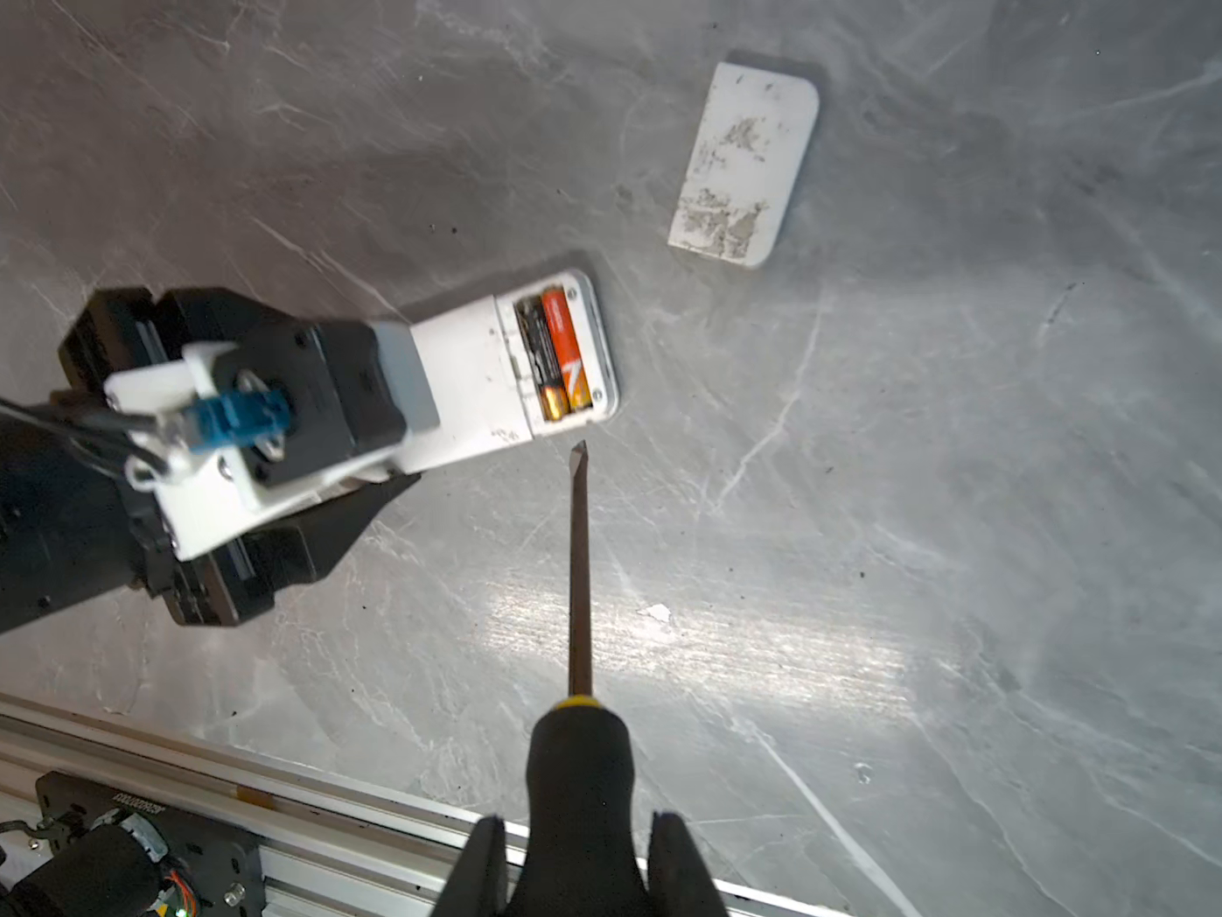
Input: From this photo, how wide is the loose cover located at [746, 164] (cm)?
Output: 3.6 cm.
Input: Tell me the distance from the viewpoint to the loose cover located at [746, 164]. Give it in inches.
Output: 7.8 in.
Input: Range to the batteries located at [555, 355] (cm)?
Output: 23.1 cm.
